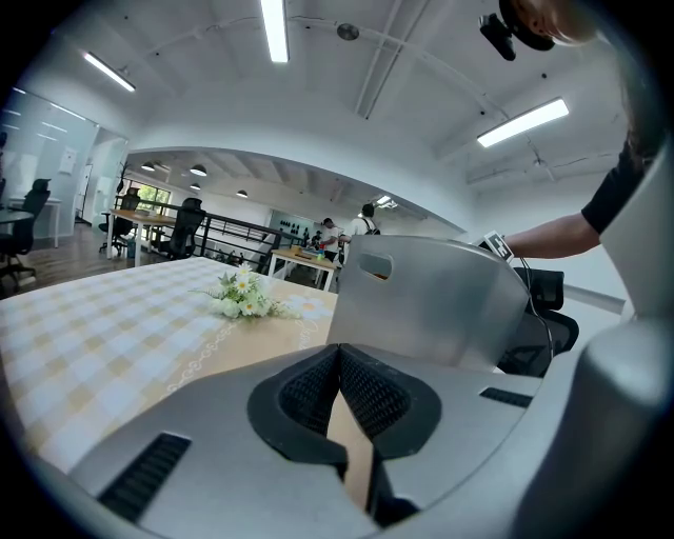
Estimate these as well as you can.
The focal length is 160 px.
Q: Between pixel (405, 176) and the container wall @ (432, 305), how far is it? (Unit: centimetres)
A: approx. 346.4 cm
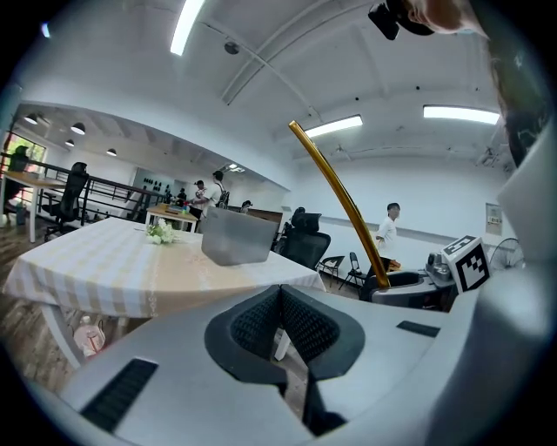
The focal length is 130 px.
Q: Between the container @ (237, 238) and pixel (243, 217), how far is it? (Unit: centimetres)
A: approx. 10.5 cm
